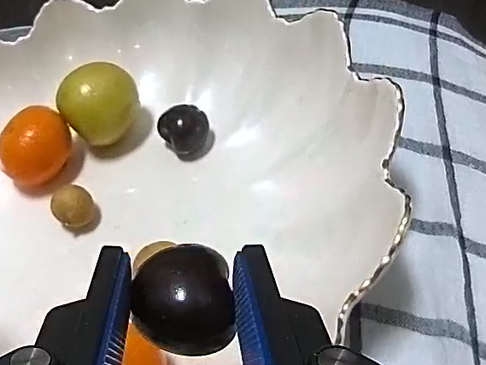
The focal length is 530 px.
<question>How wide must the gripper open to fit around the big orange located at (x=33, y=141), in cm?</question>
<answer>roughly 4.5 centimeters</answer>
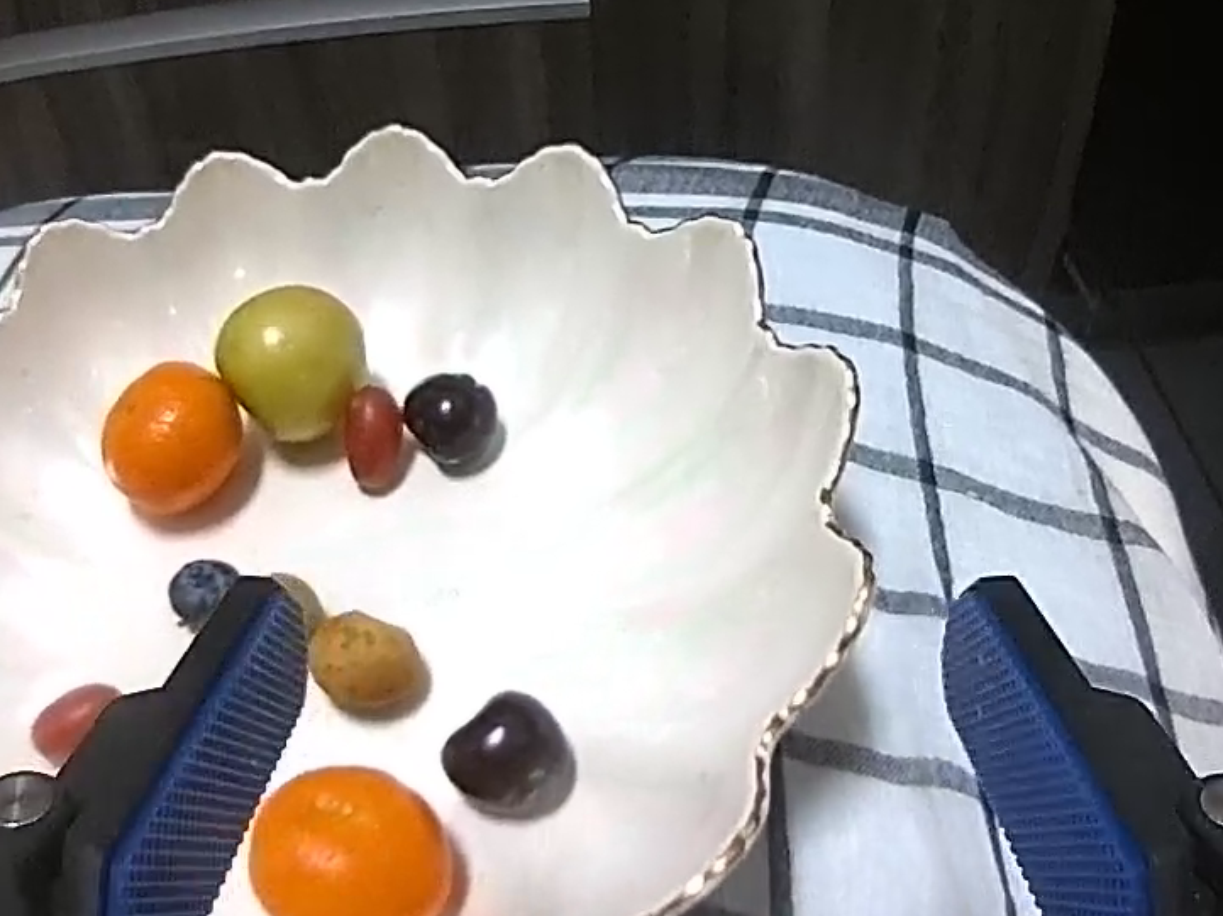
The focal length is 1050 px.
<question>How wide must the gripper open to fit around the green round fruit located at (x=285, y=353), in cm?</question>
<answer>roughly 4.4 centimeters</answer>
